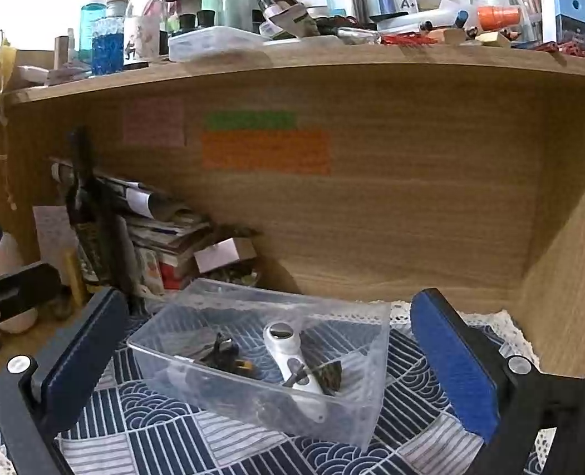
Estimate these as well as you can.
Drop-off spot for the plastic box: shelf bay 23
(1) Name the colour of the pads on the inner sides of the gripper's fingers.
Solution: Dark blue
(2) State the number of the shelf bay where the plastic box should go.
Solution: The plastic box should go in shelf bay 23.
(3) Tell me the distance from the viewpoint to point [231, 112]. Measure in m.
Solution: 0.483 m
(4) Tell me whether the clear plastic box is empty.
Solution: No, there are several items inside it.
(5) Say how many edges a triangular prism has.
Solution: A triangular prism has nine edges.
(6) Give me the range from the camera to point [220, 149]. Measure in m.
Solution: 0.511 m
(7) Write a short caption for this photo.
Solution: A robot gripper reaches toward a clear plastic box on a patterned cloth beneath a cluttered wooden shelf.
(8) Please estimate how far point [510, 259] lies from point [468, 311]. Measure in m.
Solution: 0.104 m
(9) Which is closer to where the photo was taken from, the point seen at [15, 346] or point [468, 311]?
Solution: the point seen at [15, 346]
